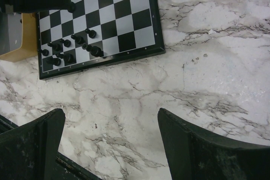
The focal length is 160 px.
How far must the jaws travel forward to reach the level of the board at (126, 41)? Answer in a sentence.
For the fingertips to be even with the board at (126, 41), the arm must advance 17.2 centimeters.
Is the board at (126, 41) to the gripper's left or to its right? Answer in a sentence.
For alignment with the board at (126, 41), the direction of travel is right.
